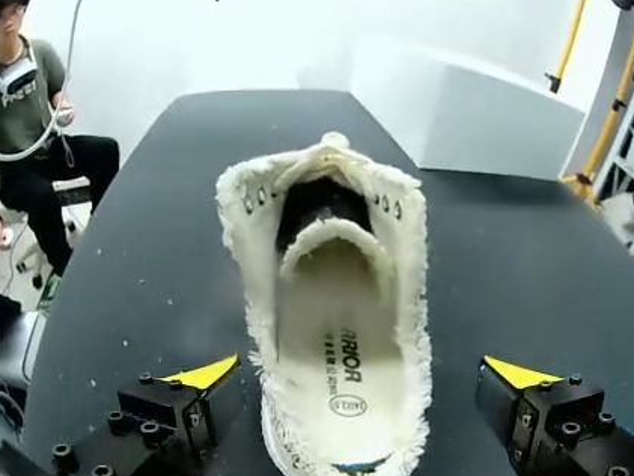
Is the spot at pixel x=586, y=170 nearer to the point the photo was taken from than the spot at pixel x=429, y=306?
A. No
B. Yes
A.
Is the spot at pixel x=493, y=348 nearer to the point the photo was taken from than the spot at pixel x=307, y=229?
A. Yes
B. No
B.
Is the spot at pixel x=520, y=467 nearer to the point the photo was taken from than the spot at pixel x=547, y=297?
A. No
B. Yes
B.
